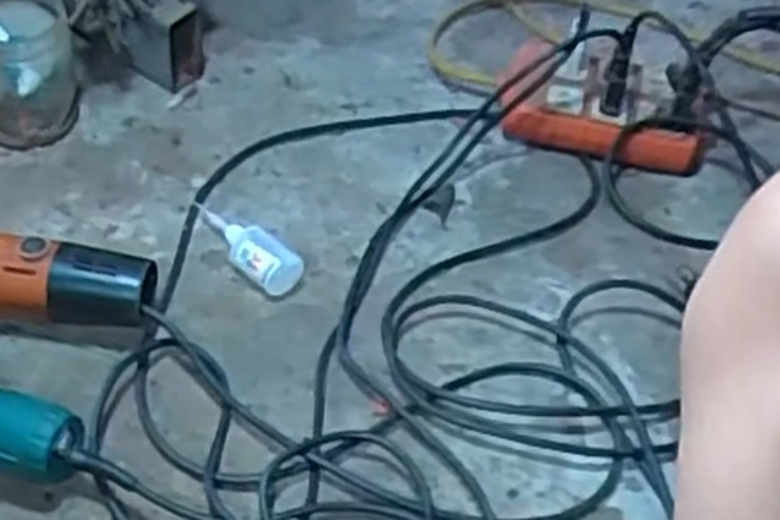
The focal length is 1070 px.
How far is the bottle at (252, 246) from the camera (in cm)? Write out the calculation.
Edges: (199, 206), (298, 284)
Real span ≈ 10.2 cm
Apparent span = √((298 − 199)² + (284 − 206)²) = 126 px
Distance = focal length × real span / apparent span = 1070 × 10.2 / 126 = 86.6 cm
